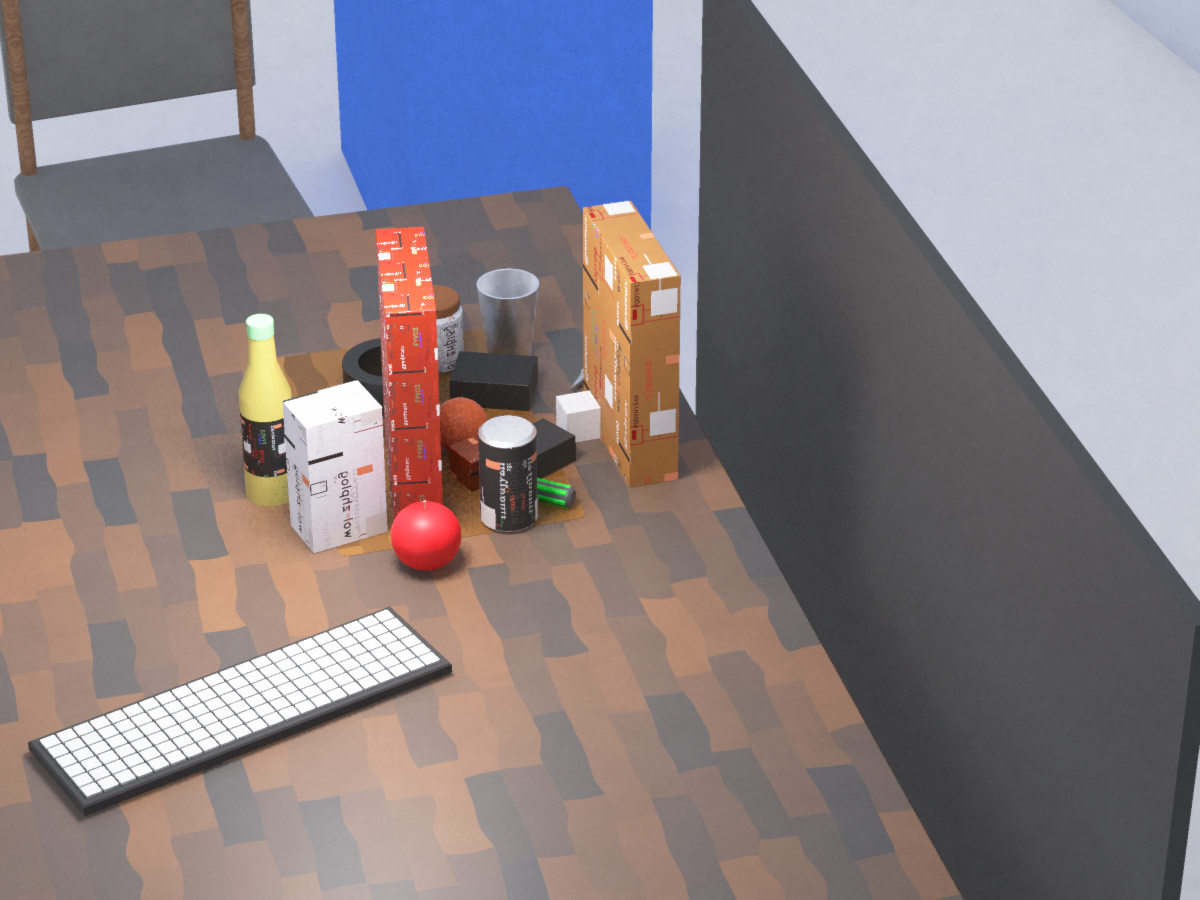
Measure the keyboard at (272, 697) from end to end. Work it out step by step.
Actual size ≈ 43.2 cm
Endpoints: (54, 779), (425, 640)
Apparent size = √((425 − 54)² + (779 − 640)²) = 396 px
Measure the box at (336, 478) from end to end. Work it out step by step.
Actual size ≈ 18.2 cm
Endpoints: (330, 388), (341, 544)
Apparent size = √((341 − 330)² + (544 − 388)²) = 156 px
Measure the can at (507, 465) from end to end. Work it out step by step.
Actual size ≈ 13.4 cm
Endpoints: (507, 416), (508, 532)
Apparent size = √((508 − 507)² + (532 − 416)²) = 116 px
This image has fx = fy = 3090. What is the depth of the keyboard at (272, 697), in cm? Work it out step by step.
Distance = focal length × actual size ÷ apparent size = 3090 × 43.2 ÷ 396 = 337.1 cm
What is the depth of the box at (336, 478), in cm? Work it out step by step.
Distance = focal length × actual size ÷ apparent size = 3090 × 18.2 ÷ 156 = 360.5 cm
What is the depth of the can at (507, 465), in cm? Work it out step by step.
Distance = focal length × actual size ÷ apparent size = 3090 × 13.4 ÷ 116 = 356.9 cm
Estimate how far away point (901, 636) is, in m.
3.717
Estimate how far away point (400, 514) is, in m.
3.456
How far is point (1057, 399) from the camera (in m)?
5.465
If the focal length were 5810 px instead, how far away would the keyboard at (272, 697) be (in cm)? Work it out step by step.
Distance = focal length × actual size ÷ apparent size = 5810 × 43.2 ÷ 396 = 633.8 cm
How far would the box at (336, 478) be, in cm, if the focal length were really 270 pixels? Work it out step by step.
Distance = focal length × actual size ÷ apparent size = 270 × 18.2 ÷ 156 = 31.5 cm
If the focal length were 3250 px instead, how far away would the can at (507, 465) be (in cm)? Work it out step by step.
Distance = focal length × actual size ÷ apparent size = 3250 × 13.4 ÷ 116 = 375.4 cm
